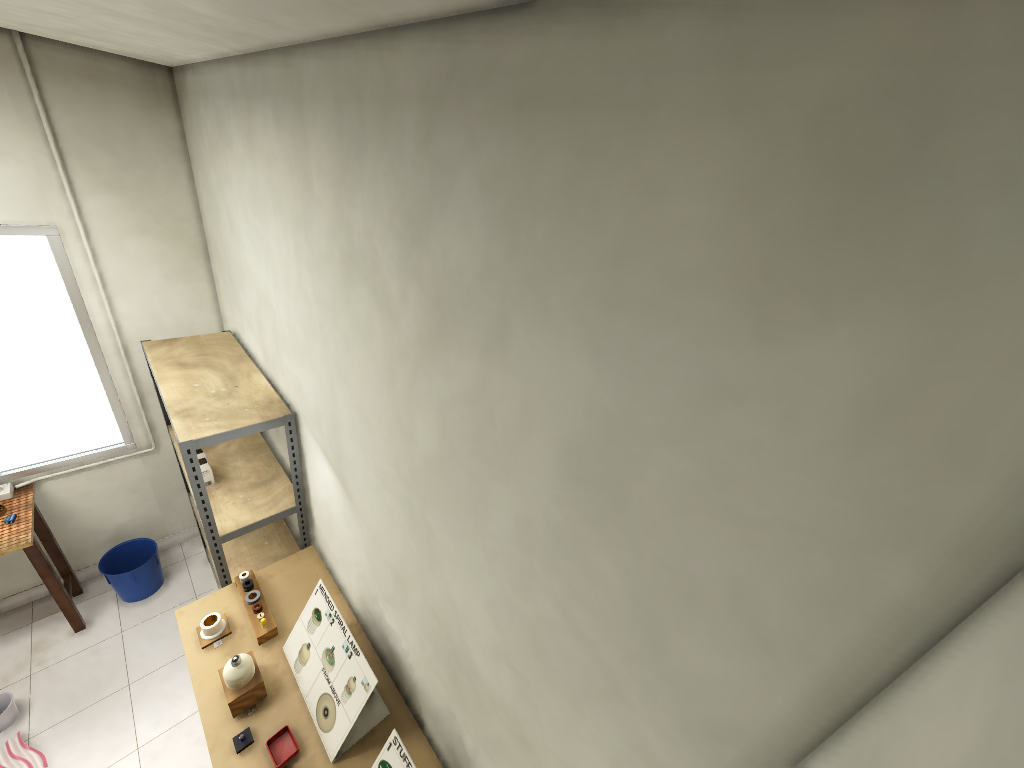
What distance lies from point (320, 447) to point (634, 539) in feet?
4.043

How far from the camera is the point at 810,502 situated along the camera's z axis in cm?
35.2

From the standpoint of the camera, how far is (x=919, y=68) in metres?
0.252

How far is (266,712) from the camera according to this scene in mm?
1275

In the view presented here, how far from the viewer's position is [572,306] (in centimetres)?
48.7

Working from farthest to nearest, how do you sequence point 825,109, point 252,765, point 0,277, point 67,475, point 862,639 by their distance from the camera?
1. point 67,475
2. point 0,277
3. point 252,765
4. point 862,639
5. point 825,109

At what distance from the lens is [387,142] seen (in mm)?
686

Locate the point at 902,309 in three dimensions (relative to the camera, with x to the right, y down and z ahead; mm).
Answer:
(279, -53, 283)

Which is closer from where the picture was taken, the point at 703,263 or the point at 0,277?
the point at 703,263

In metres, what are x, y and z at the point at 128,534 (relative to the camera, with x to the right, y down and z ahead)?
(-2.272, 0.892, 2.349)

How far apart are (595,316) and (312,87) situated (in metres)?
0.834

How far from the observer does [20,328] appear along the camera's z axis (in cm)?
172.2

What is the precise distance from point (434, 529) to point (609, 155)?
804 mm

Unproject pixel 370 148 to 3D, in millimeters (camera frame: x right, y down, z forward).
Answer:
(-260, -432, 728)

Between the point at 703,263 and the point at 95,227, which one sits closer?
the point at 703,263

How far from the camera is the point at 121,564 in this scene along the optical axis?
2.265m

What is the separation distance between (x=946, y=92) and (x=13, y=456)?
3.148 m

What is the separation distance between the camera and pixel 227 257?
1757 mm

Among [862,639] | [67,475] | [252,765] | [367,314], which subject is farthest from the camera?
[67,475]

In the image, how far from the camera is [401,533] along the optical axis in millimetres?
1054

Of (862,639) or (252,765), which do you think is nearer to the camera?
(862,639)

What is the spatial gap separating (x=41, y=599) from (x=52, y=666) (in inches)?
18.29

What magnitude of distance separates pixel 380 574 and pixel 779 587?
117.6 centimetres
